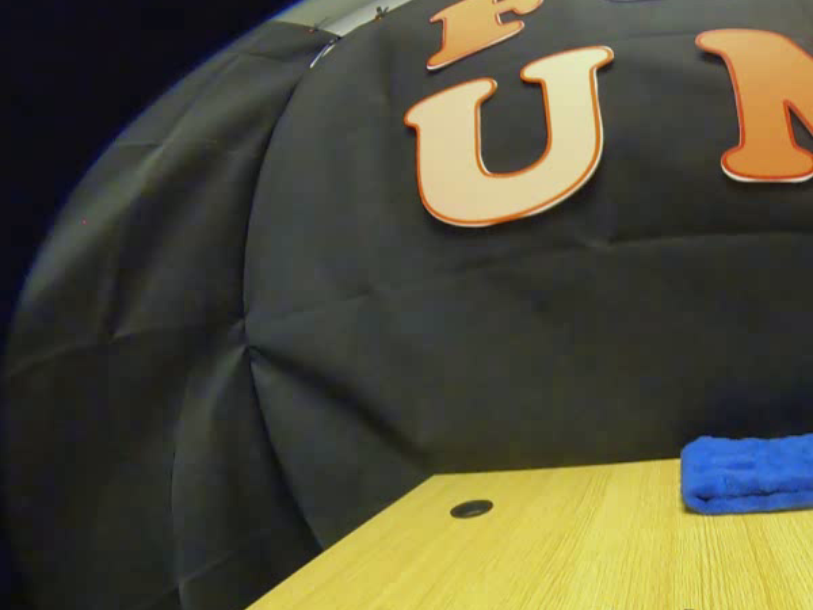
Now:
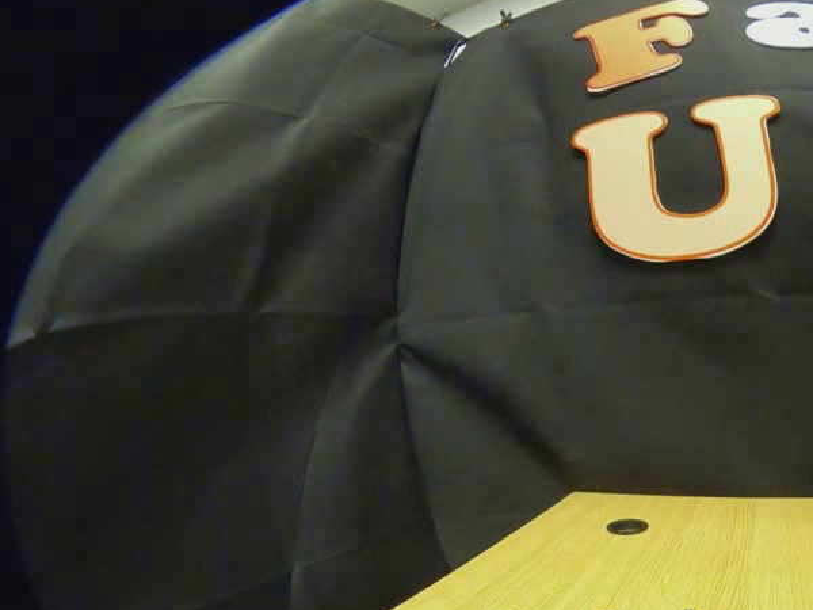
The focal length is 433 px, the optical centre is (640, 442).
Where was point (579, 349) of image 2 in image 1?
[411, 327]
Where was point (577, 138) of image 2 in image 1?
[410, 116]
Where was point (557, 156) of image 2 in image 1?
[394, 136]
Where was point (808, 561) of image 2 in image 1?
[650, 535]
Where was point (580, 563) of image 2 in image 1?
[412, 552]
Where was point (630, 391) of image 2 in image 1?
[466, 365]
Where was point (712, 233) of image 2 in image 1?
[535, 189]
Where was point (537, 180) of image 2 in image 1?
[372, 163]
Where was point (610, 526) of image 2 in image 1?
[455, 510]
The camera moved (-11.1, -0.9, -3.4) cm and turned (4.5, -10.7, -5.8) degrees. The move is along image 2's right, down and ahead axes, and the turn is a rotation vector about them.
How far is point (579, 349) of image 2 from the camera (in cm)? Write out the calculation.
Match in image 1: (411, 327)
Lens distortion: too large to triangulate
Depth by eye ≈ 64.4 cm
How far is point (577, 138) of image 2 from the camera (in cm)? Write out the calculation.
Match in image 1: (410, 116)
Lens distortion: too large to triangulate
Depth by eye ≈ 52.4 cm
